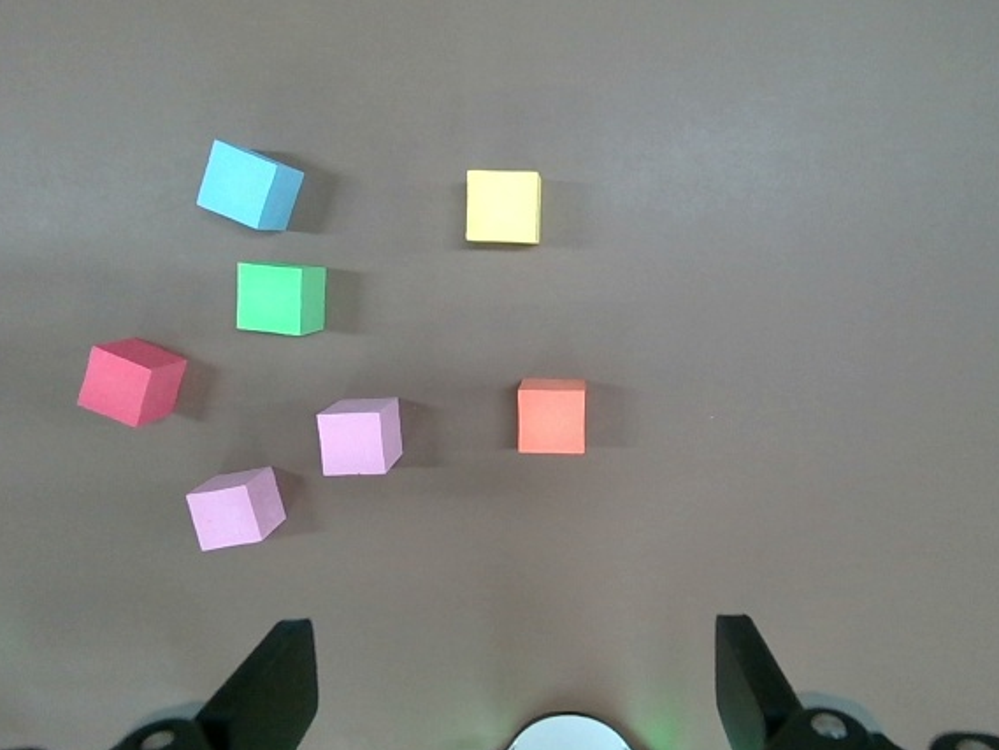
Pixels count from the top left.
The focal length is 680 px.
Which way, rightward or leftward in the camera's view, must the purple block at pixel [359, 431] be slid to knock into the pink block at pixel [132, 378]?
leftward
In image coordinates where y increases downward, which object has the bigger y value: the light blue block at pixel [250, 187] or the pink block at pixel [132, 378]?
the pink block
